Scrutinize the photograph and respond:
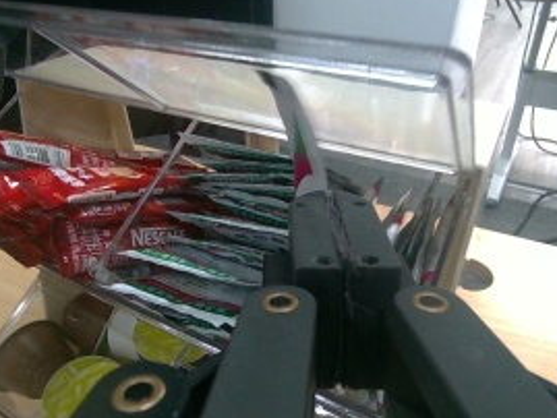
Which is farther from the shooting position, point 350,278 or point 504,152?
point 504,152

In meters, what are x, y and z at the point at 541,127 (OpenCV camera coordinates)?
(1.228, -0.382, 2.054)

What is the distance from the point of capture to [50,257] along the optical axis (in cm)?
18.7

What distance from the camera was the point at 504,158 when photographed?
1755mm

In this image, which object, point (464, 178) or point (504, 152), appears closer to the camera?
point (464, 178)

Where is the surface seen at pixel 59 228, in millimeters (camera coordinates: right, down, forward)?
(-88, 8, 182)

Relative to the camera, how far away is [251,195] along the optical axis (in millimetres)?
206

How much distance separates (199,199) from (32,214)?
70 mm

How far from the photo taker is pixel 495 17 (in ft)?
11.497

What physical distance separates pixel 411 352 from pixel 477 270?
0.450 m

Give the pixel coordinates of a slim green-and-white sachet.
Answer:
(303, 158)

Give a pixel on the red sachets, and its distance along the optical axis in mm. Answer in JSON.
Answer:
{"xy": [27, 193], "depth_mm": 180}

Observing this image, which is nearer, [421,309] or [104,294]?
[421,309]

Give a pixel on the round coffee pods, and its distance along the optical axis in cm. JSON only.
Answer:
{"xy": [73, 379], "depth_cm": 27.5}

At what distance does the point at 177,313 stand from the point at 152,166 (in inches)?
3.43

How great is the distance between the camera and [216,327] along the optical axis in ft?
0.550

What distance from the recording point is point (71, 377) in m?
0.277

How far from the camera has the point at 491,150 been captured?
16.7 cm

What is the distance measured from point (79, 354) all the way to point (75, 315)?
0.091 feet

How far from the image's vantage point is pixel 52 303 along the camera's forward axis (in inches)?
12.94
